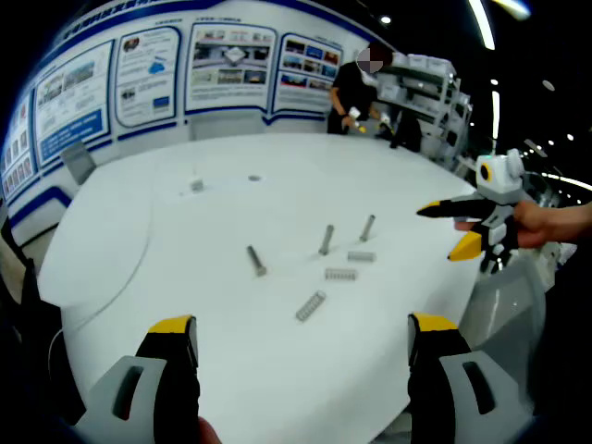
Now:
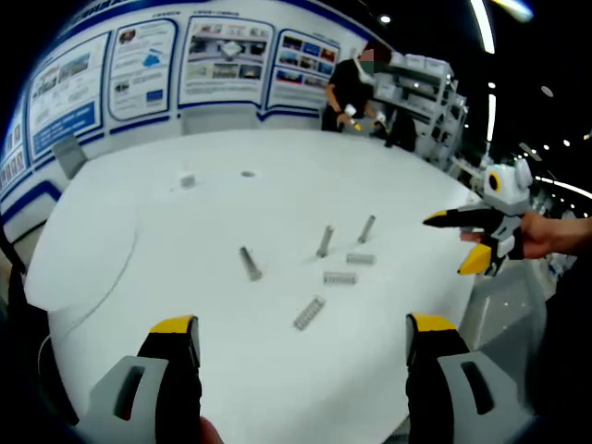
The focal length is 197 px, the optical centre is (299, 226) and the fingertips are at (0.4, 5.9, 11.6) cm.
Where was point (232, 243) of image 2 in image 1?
[238, 243]
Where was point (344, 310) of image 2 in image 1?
[345, 305]
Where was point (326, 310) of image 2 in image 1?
[327, 304]
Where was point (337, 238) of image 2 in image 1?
[338, 236]
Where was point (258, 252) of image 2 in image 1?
[262, 250]
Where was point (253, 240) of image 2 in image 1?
[259, 240]
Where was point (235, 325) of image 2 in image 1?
[239, 318]
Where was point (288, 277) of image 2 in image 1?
[291, 273]
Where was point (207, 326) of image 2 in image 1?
[209, 324]
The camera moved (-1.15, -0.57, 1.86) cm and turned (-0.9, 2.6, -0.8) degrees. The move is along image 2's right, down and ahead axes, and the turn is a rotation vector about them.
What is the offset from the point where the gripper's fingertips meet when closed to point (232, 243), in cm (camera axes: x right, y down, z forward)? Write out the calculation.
Match in image 1: (238, 243)
Lens distortion: small
With the camera's turn undone = (238, 243) rotated by (0.9, -2.6, 0.8) degrees = (228, 239)
Parallax in x = 228 − 232 = -4 px, too small to triangulate
Depth ≈ 30.9 cm
Right of the camera ≈ -11.0 cm
Down from the camera ≈ 2.8 cm
From the fingertips = (right, down, depth) − fingertips = (-11.0, 2.8, 30.9) − (0.4, 5.9, 11.6) = (-11.4, -3.1, 19.3) cm
Between the fingers? no
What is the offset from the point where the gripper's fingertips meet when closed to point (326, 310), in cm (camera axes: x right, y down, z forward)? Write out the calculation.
Match in image 1: (327, 304)
Lens distortion: small
With the camera's turn undone = (327, 304) rotated by (0.9, -2.6, 0.8) degrees = (317, 300)
Parallax in y = 300 − 310 = -10 px
Pixels from centre = 300 − 226 = 74 px
Depth = (focal length × move down − pixels from centre × move ahead) ÷ parallax = (197 × (-0.57) − 74 × 1.86) ÷ (-10) = (-112.29 − 137.64) ÷ (-10) = -249.93 ÷ (-10) = 25.0 cm
Right of the camera ≈ 3.8 cm
Down from the camera ≈ 11.4 cm
From the fingertips = (right, down, depth) − fingertips = (3.8, 11.4, 25.0) − (0.4, 5.9, 11.6) = (3.4, 5.5, 13.4) cm
Between the fingers? no
